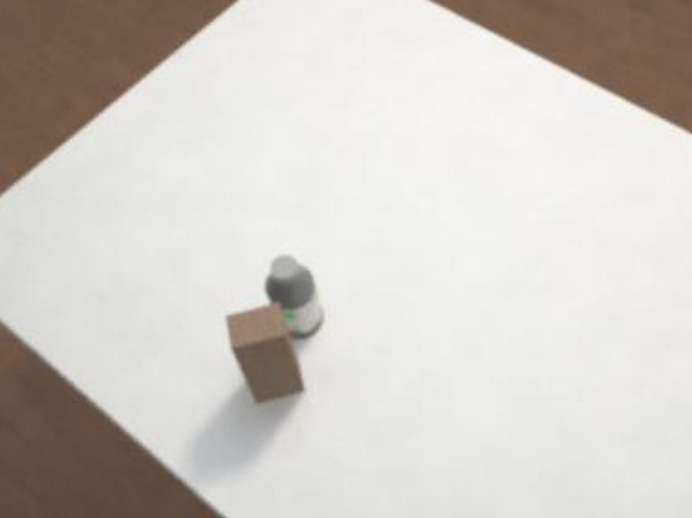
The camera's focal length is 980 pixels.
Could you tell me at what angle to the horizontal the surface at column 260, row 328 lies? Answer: About 0°
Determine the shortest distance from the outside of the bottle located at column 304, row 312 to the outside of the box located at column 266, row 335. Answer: About 1.0in
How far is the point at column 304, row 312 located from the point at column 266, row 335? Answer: About 4.2in
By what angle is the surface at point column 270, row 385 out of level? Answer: About 90°
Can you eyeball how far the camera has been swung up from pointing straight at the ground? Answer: About 33°
